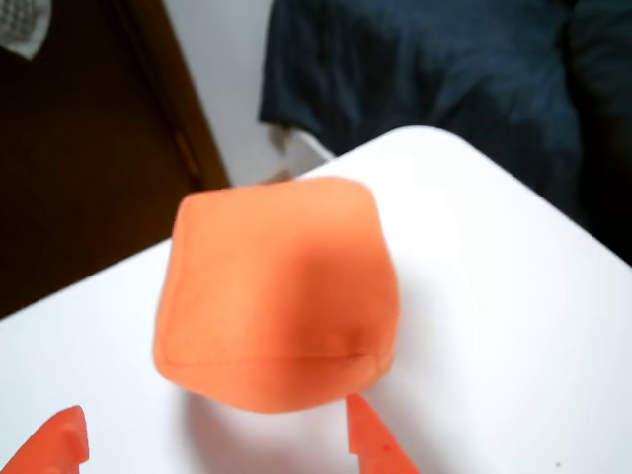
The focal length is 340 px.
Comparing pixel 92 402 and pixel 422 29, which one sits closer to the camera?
pixel 92 402

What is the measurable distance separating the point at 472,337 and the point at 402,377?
34 millimetres

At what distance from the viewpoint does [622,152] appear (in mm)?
254

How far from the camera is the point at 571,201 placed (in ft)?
1.007

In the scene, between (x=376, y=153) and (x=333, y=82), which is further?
(x=333, y=82)

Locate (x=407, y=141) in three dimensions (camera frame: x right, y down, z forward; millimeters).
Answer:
(52, -56, 193)

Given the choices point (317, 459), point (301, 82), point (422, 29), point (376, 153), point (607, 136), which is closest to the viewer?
point (317, 459)

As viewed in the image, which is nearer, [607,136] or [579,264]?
[579,264]

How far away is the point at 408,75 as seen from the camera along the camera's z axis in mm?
404

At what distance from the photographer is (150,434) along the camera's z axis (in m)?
0.125

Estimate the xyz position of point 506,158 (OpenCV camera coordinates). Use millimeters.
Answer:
(190, -83, 341)

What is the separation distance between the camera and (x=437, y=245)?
16.1 cm

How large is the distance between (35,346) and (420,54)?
42.5cm

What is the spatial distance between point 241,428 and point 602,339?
0.490 feet

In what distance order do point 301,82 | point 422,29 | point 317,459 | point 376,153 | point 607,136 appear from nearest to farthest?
point 317,459 → point 376,153 → point 607,136 → point 422,29 → point 301,82

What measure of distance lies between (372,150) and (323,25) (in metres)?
0.395

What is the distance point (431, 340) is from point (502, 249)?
0.188 feet

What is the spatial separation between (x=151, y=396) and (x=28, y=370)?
0.175 feet

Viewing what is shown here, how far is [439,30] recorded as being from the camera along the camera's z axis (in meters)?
0.382

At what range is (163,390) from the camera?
0.133 meters

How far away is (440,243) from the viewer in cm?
16.2

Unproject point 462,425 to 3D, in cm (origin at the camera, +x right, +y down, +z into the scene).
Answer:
(5.5, 6.7, 12.6)

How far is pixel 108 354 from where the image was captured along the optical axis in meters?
0.139
